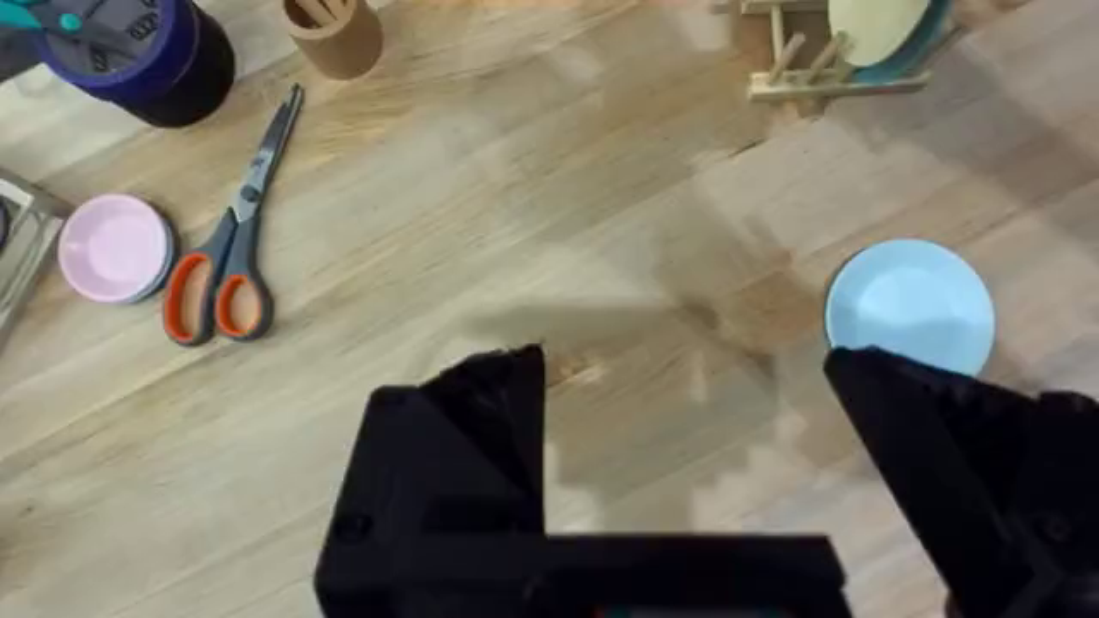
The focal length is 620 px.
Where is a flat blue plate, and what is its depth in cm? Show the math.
Location: (909, 309)
Edge pixels: (832, 284), (995, 317)
Size in the image = √((995 - 832)² + (317 - 284)²) = 166 px
Real size ≈ 11.3 cm
Depth = focal length · real size / size in the image = 620 · 11.3 / 166 = 42.2 cm
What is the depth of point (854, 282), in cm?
44.2
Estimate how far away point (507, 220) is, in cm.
46.3
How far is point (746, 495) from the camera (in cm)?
43.6
